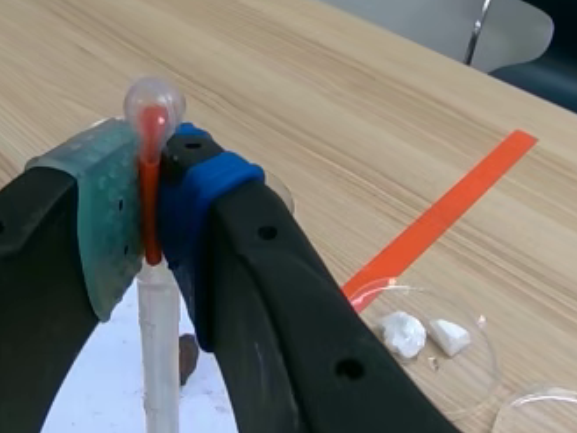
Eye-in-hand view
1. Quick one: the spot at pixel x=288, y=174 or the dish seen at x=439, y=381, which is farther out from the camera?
The spot at pixel x=288, y=174.
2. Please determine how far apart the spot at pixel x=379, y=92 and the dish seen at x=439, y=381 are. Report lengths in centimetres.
Close to 29.4 cm.
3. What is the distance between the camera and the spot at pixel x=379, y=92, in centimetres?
It's 61.8 cm away.
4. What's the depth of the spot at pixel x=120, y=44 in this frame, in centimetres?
63.0 cm.
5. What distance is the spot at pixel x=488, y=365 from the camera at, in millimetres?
The camera is 417 mm from the spot at pixel x=488, y=365.
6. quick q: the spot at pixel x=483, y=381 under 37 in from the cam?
yes
